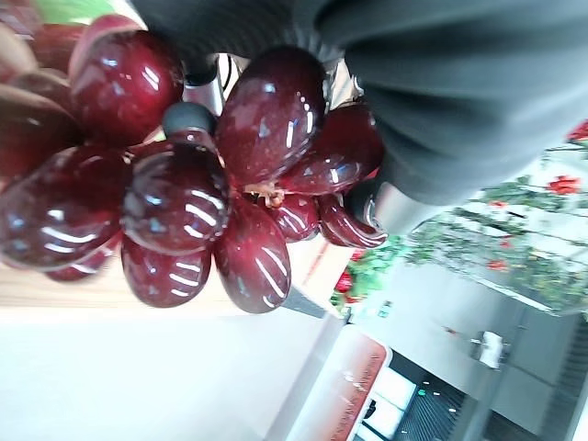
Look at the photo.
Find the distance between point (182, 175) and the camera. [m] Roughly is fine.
Seen from the camera, point (182, 175) lies at a depth of 0.07 meters.
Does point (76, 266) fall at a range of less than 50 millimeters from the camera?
no
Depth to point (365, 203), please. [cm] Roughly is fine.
The range from the camera to point (365, 203) is 10 centimeters.
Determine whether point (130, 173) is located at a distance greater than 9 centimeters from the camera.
no
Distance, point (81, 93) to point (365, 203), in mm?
The vector from point (81, 93) to point (365, 203) has a length of 85 millimeters.
